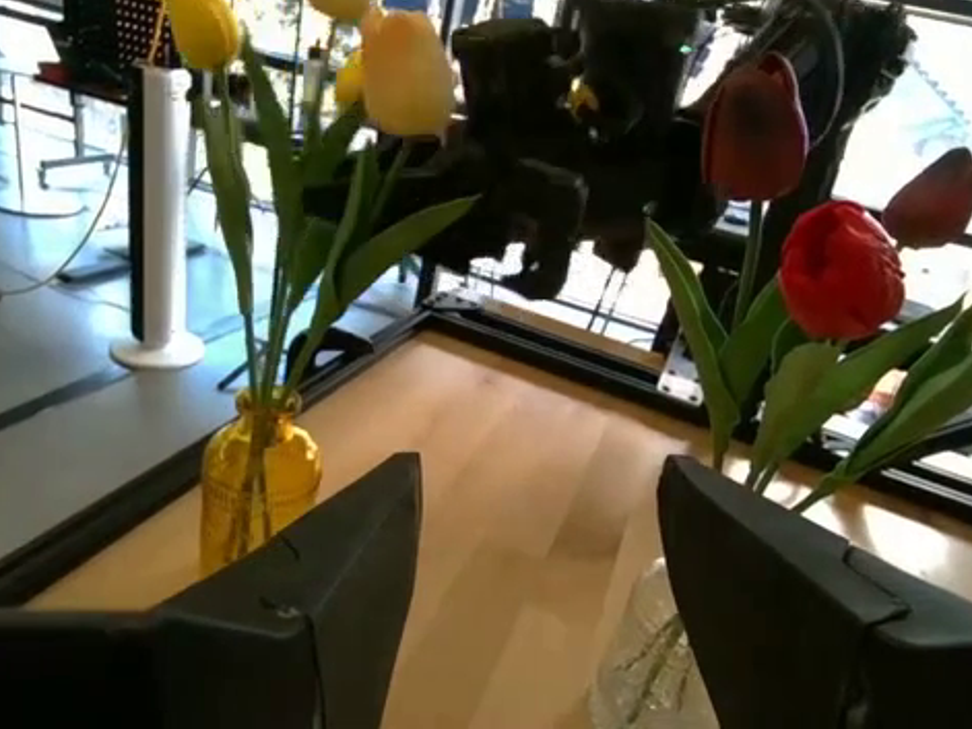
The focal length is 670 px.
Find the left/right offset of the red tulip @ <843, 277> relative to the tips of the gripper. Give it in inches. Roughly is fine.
Right 3 in.
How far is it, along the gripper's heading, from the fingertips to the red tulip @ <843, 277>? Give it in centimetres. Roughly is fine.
8 cm.
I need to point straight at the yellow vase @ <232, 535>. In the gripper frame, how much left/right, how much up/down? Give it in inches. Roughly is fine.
Left 6 in, then down 6 in.
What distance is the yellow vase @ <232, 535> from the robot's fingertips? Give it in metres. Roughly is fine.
0.31 m.
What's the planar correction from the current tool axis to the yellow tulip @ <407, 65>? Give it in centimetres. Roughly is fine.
Left 4 cm, then up 8 cm.
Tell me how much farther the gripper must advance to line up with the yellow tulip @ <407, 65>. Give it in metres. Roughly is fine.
0.19 m.
